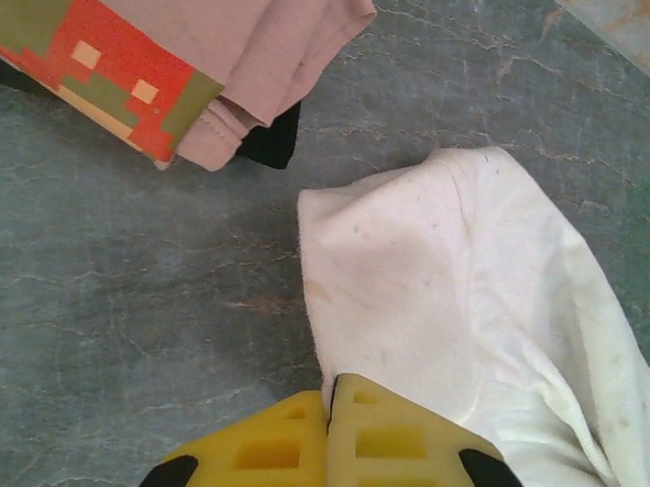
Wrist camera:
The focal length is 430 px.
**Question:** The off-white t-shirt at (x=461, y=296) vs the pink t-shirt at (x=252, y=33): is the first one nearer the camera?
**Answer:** no

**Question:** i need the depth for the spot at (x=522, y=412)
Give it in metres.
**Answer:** around 0.284 m

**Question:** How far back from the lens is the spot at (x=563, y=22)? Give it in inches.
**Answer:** around 14.4 in

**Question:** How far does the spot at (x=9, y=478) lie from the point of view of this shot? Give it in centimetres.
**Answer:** around 19.7 cm

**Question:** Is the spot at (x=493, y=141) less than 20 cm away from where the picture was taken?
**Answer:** no

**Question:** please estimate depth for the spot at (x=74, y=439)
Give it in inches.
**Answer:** around 8.2 in

